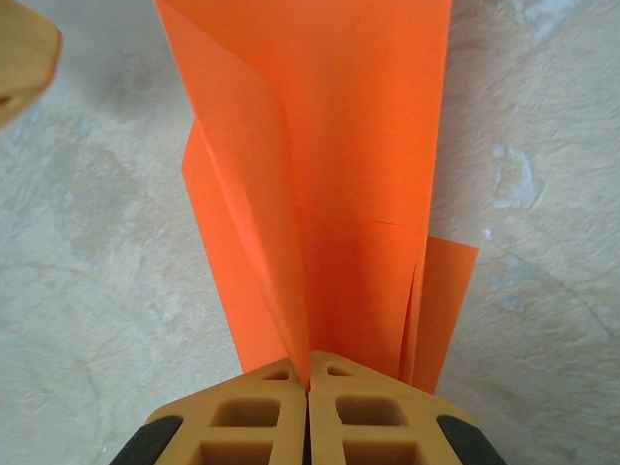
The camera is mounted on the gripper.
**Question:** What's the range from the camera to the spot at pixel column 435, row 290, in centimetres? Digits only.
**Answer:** 8.7

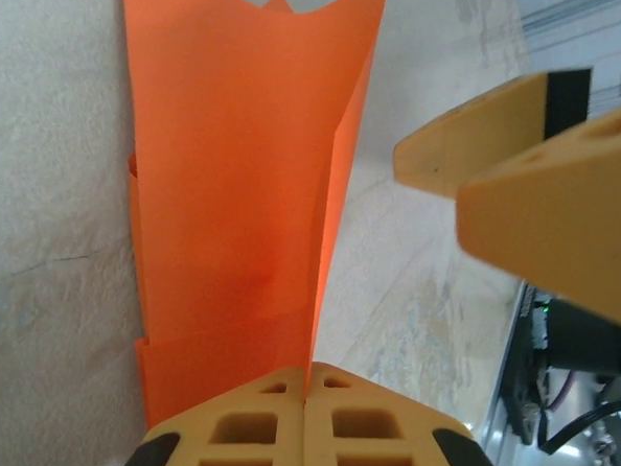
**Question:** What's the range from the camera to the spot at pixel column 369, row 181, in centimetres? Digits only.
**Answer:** 18.6

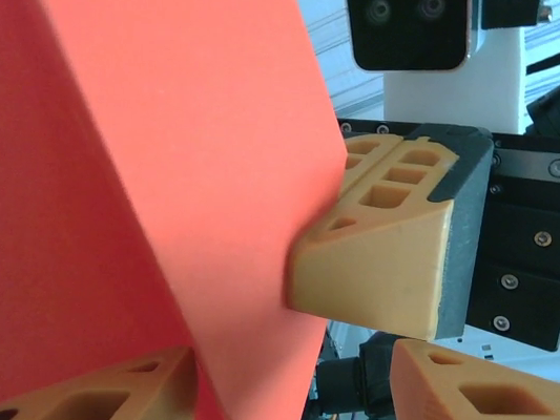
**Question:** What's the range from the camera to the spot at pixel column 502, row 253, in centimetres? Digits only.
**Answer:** 13.6

